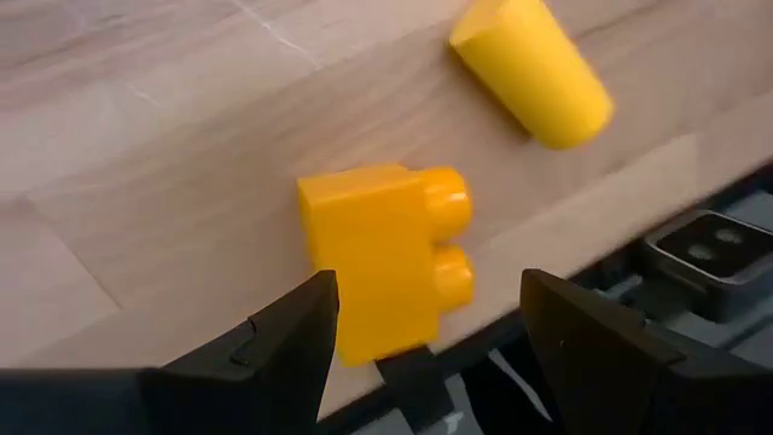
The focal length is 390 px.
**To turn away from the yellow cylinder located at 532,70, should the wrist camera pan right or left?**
left

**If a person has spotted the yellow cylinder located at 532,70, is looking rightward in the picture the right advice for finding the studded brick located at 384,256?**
no

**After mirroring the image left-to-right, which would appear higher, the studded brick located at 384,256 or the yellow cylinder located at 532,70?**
the yellow cylinder

